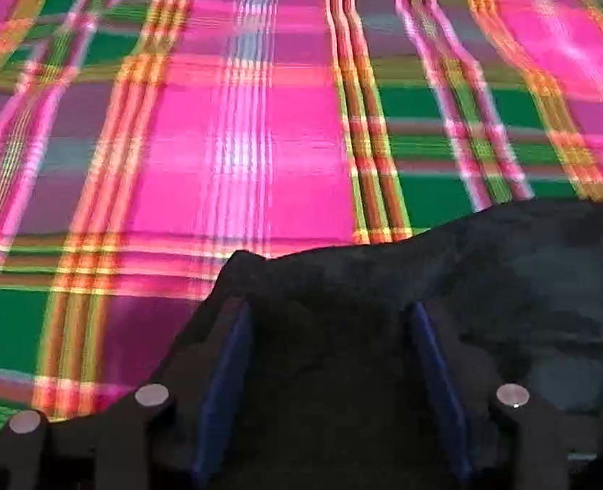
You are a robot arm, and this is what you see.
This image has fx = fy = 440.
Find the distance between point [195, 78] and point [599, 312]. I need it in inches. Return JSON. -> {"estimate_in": 9.4}
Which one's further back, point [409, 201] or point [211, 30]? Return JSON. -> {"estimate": "point [211, 30]"}
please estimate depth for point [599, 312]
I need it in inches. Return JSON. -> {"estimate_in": 5.0}
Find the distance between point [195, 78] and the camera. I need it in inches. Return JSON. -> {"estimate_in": 9.6}
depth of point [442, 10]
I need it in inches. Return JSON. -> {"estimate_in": 12.2}
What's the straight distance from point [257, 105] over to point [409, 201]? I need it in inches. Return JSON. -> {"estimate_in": 3.9}
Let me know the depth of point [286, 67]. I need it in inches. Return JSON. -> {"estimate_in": 10.1}
